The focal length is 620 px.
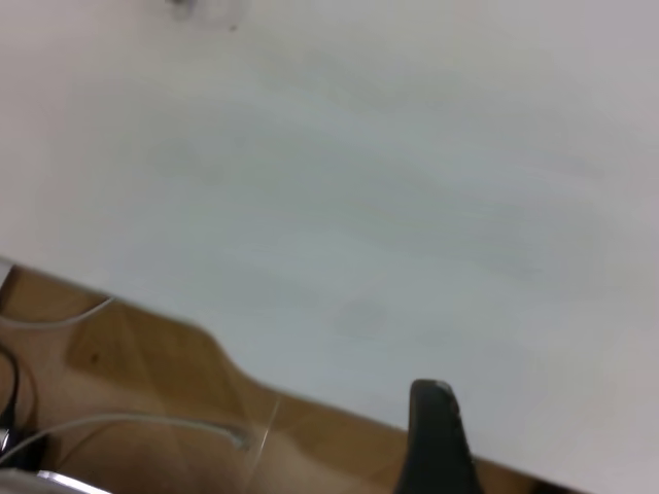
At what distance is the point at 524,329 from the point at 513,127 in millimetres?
158

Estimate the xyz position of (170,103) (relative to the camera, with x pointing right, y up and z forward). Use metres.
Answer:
(-0.121, 0.118, 0.497)

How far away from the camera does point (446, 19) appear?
515 mm

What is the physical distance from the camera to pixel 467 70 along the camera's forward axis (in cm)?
49.9

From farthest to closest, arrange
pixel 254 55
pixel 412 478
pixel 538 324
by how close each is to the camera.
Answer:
pixel 254 55, pixel 538 324, pixel 412 478

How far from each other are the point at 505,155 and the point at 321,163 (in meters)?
0.14

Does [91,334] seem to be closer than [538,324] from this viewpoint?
No

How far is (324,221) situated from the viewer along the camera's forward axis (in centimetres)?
46.1

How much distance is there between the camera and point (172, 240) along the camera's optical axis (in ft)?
1.51

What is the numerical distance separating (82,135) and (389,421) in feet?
1.04

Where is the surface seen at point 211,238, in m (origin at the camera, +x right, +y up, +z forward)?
(-0.082, 0.010, 0.460)

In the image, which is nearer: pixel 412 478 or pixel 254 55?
pixel 412 478

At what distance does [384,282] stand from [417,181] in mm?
83

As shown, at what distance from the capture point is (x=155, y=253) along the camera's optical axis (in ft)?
1.50

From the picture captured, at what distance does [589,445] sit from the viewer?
406mm

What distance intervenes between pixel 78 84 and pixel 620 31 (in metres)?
0.43

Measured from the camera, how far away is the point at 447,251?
0.45 m

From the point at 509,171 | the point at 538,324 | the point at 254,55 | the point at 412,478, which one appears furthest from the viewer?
the point at 254,55

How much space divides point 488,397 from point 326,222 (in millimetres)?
165

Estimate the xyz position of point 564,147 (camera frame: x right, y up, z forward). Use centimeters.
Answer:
(18.1, 7.9, 47.5)

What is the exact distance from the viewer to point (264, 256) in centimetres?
45.4

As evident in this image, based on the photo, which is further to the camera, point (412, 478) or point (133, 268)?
point (133, 268)

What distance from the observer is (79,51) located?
1.692ft
